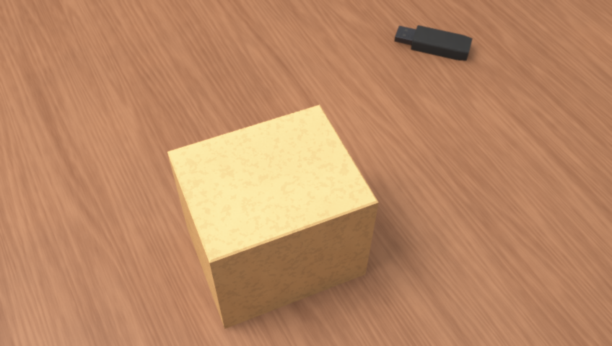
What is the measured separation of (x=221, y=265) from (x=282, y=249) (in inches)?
1.06

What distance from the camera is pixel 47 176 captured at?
1.160 ft

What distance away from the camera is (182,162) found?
27.7cm

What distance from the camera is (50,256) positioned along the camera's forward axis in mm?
323

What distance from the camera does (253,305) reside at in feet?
0.961

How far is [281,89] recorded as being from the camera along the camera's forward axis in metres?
0.397

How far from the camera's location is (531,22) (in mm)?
438

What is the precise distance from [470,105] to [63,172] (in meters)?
0.245

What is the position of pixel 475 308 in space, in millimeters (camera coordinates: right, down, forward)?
(83, 66, 308)

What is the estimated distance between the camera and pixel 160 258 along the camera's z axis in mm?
323

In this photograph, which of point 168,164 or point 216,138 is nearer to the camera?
point 216,138

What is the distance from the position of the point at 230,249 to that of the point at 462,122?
19.1 cm

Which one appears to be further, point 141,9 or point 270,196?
point 141,9

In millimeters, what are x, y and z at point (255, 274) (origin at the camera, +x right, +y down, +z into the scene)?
(-22, 44, 270)

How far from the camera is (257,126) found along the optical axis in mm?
290

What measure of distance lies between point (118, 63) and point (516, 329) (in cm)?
28.7

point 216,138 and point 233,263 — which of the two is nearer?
point 233,263
